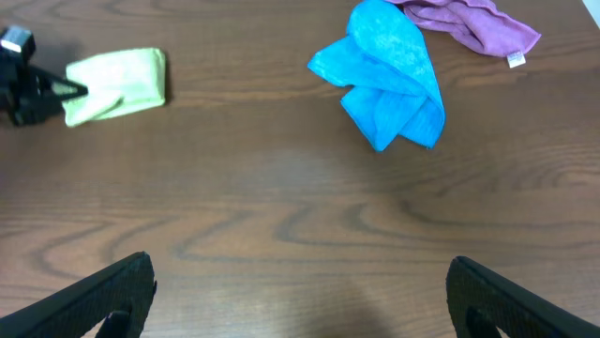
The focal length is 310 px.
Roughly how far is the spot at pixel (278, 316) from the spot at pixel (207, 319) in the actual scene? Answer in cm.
~9 cm
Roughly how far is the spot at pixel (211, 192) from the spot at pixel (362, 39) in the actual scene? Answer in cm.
~34 cm
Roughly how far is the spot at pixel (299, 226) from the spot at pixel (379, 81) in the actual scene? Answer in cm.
~25 cm
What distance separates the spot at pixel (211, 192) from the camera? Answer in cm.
~43 cm
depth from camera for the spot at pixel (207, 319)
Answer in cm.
~37 cm
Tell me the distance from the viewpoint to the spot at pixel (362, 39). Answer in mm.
~499 mm
